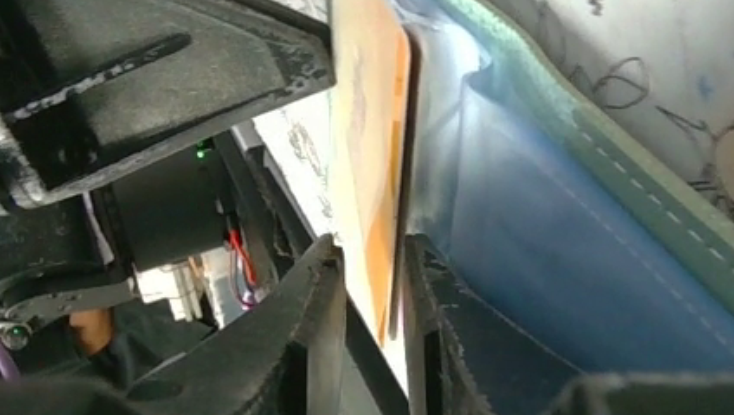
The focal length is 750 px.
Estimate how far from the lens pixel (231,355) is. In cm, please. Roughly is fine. 9 cm
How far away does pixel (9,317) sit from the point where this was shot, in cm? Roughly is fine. 36 cm
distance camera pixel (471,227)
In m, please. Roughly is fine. 0.13 m
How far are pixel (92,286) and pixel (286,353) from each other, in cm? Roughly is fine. 31 cm
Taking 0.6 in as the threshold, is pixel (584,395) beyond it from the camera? yep
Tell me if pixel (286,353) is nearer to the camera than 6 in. yep
